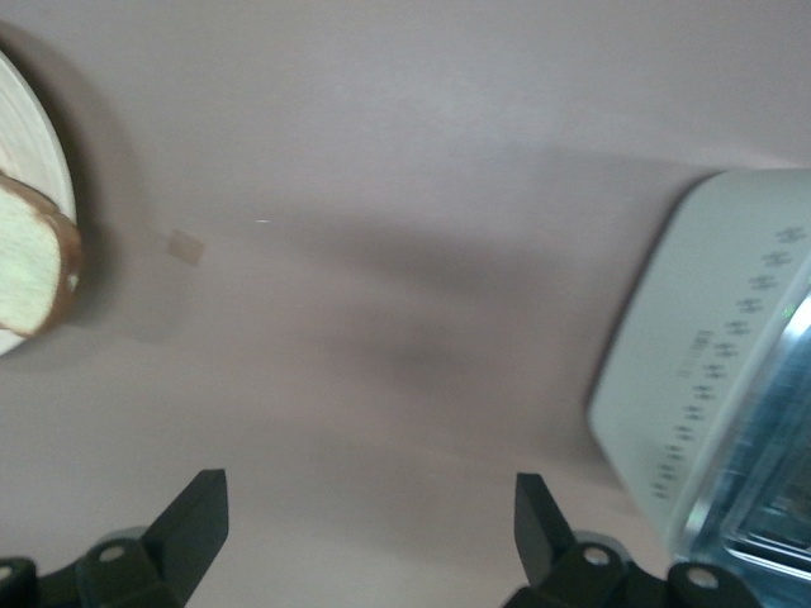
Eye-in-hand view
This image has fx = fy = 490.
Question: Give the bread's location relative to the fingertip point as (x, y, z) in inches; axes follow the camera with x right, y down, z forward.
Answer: (-10.2, -4.1, 7.7)

